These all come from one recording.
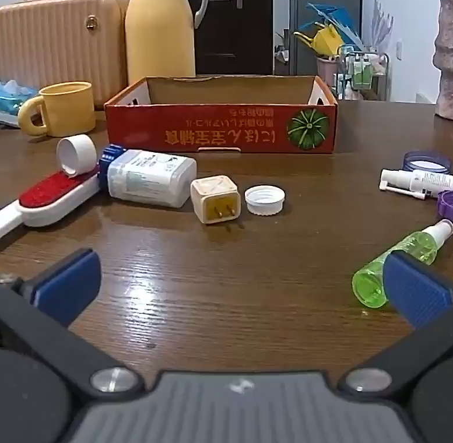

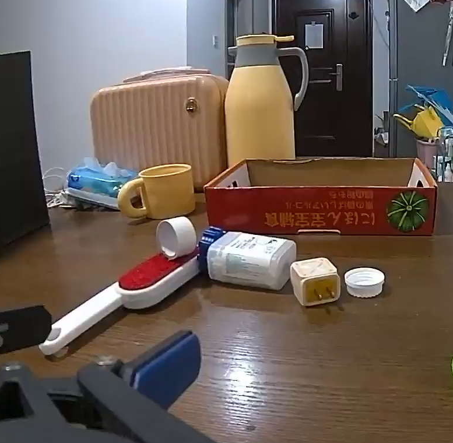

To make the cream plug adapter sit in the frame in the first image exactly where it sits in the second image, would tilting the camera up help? Yes
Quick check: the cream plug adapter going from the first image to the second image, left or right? Right
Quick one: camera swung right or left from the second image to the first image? Right
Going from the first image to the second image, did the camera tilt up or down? Up
